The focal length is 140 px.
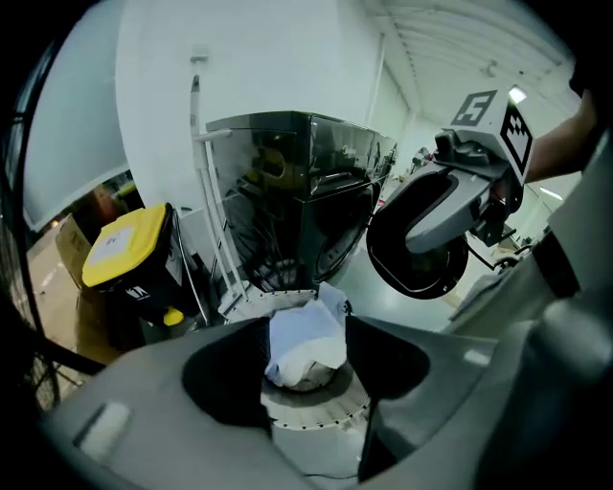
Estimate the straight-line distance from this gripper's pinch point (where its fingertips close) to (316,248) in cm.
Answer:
27.6

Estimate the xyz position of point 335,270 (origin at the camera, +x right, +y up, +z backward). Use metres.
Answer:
(0.138, -0.113, -0.703)

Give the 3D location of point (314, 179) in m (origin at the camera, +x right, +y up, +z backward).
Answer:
(0.011, 0.111, -0.221)

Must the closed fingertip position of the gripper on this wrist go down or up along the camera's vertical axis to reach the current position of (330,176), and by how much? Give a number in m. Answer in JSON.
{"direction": "up", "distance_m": 0.183}

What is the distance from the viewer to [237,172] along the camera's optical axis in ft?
1.128

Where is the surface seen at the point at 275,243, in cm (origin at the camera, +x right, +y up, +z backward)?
(-8.7, 1.1, -38.0)

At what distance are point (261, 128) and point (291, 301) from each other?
473 millimetres

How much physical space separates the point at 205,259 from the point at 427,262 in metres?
1.063

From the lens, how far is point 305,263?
379 mm

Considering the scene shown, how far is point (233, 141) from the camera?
0.931 feet

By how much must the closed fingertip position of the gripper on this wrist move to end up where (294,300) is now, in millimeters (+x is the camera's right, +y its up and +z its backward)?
(-52, -126, -355)

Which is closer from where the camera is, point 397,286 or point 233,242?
point 397,286

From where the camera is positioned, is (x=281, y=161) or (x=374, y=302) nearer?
(x=281, y=161)

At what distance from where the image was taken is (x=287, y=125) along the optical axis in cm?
17.3

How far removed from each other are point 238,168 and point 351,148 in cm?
27.8

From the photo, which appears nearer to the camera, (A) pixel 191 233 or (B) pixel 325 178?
(B) pixel 325 178

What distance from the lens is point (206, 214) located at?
373 millimetres

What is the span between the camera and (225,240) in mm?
409

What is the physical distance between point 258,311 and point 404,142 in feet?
18.673

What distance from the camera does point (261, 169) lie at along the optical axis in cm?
26.6

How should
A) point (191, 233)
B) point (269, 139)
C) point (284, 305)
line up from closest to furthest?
point (269, 139) < point (284, 305) < point (191, 233)

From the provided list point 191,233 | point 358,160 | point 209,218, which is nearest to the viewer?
point 358,160

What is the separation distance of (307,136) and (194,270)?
1.066 metres

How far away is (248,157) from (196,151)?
0.409 ft

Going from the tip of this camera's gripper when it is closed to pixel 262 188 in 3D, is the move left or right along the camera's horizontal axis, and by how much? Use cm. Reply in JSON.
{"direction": "left", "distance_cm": 10.6}

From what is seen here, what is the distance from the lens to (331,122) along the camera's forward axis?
0.176m

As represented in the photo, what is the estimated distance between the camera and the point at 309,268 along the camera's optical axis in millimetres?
420
